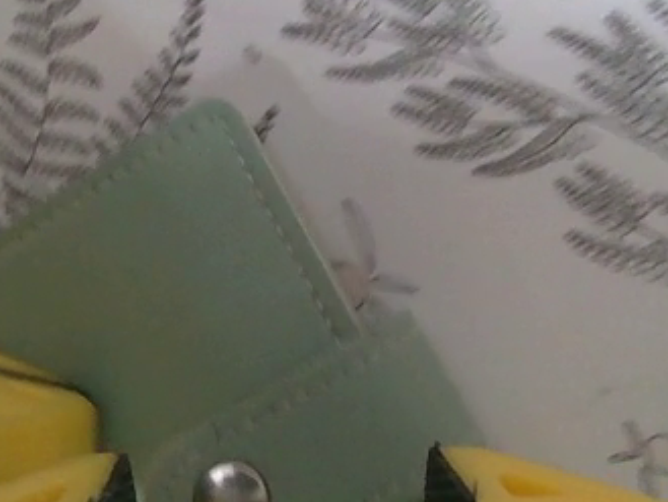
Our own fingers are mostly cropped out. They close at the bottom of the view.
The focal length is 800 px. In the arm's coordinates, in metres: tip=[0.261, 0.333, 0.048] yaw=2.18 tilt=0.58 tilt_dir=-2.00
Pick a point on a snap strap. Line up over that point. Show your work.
Snap strap: at (327, 446)
Where the gripper would land: (311, 457)
Gap right in the picture ≈ 0.002 m
Gap up in the picture ≈ 0.001 m
Picture right, in the arm's axes = (cos(yaw), sin(yaw)) = (cos(2.18), sin(2.18)) = (-0.572, 0.820)
Picture up, in the arm's axes = (-sin(yaw), cos(yaw)) = (-0.820, -0.572)
Move = gap right × picture right + gap up × picture up = 0.002 × (-0.572, 0.820) + 0.001 × (-0.820, -0.572) = (-0.002, 0.001) m
Goal = tip + move = (0.261, 0.333) + (-0.002, 0.001) = (0.259, 0.334) m
Length of the move = √((-0.002)² + 0.001²) = 0.002 m
Lined up before the move (within 0.02 m)? 0.002 < 0.02, so yes
